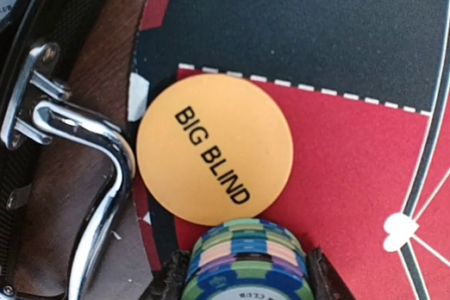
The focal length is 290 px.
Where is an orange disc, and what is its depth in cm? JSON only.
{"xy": [215, 148], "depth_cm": 8.7}
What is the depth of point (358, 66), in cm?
8.8
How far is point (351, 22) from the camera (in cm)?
8.6
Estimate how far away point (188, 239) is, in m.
0.094
